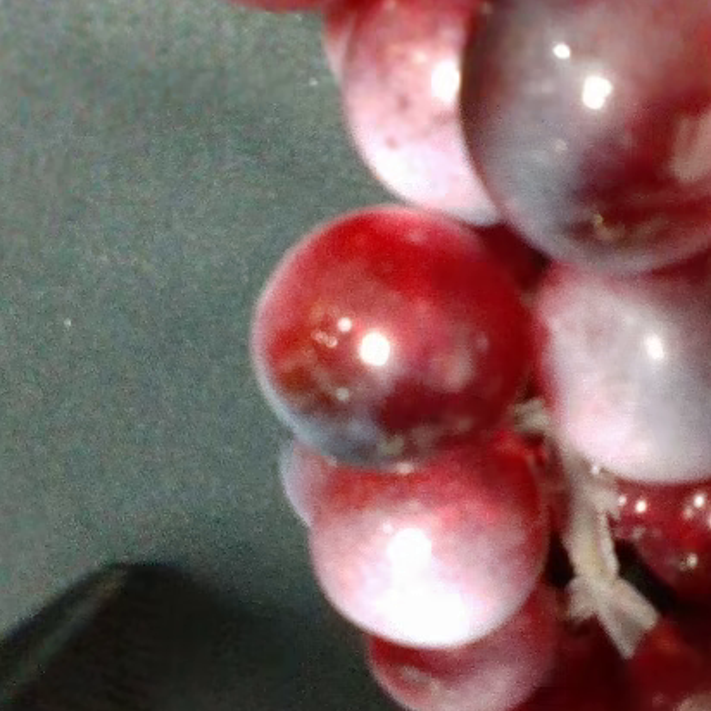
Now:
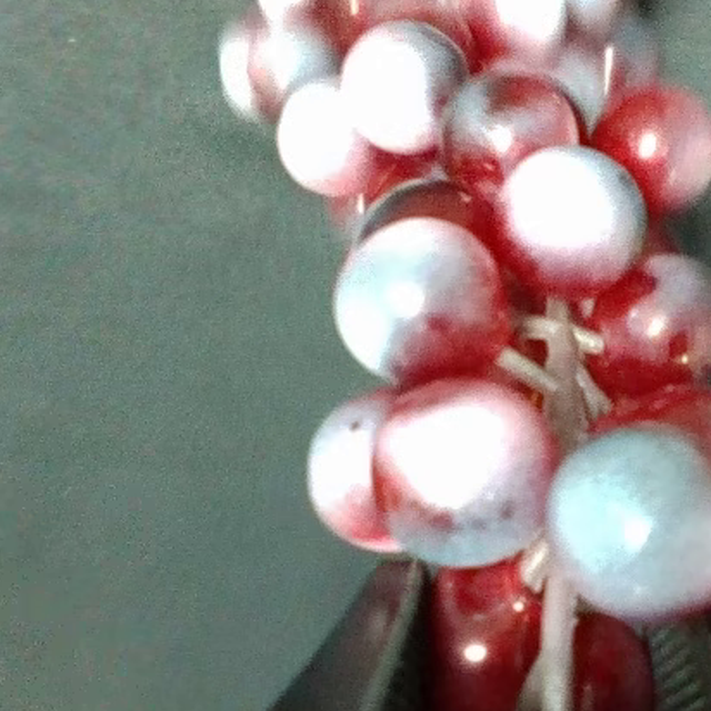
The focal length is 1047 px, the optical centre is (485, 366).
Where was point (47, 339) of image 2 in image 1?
out of view
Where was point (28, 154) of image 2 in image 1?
out of view
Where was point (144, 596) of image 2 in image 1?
out of view
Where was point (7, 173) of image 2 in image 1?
out of view
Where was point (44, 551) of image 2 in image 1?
out of view
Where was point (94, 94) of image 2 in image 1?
out of view
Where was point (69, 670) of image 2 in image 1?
out of view
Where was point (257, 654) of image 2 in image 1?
out of view
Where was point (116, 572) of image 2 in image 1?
out of view
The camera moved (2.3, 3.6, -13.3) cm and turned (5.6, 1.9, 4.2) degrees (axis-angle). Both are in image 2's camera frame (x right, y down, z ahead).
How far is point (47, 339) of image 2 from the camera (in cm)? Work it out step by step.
Same point in image 1: out of view, so can't triangulate
Depth by eye ~ 25.0 cm
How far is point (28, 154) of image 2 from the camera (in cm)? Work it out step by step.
Same point in image 1: out of view, so can't triangulate
Depth by eye ~ 23.8 cm
